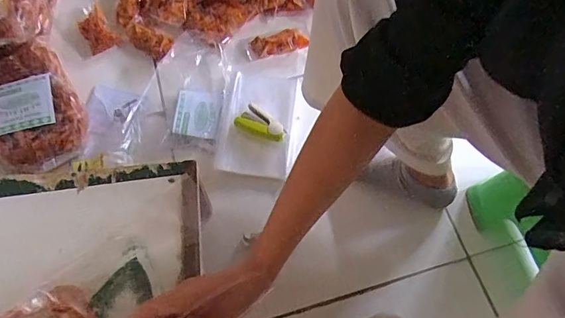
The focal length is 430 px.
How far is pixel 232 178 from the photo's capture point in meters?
0.709

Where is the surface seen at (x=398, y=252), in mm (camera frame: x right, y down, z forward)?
(178, 143, 666)

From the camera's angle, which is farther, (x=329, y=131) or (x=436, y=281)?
(x=436, y=281)

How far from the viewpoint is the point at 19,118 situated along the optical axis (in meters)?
0.706

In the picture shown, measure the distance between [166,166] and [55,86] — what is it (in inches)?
13.54

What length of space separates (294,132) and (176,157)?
8.07 inches

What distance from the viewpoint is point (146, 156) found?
729 millimetres

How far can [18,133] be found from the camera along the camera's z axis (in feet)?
2.278

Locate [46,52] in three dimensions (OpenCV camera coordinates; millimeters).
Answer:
(-421, -191, 774)

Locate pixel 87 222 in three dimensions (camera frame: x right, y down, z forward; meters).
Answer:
(-0.224, 0.074, 0.501)

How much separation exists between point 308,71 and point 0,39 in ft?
1.822

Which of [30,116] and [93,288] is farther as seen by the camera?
[30,116]

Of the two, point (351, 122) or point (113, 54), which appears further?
point (113, 54)

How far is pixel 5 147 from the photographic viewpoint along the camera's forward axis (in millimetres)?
679

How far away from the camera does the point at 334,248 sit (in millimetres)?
664

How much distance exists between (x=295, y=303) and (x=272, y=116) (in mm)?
311

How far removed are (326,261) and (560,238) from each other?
0.330m

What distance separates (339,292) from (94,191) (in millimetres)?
369

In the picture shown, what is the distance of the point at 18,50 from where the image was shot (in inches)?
31.02

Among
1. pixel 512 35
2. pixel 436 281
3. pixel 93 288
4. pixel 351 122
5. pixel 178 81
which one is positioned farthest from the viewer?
pixel 178 81

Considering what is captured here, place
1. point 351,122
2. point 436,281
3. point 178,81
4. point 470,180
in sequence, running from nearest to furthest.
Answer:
point 351,122 < point 436,281 < point 470,180 < point 178,81

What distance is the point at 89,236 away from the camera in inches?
19.45

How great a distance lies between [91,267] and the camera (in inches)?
18.99
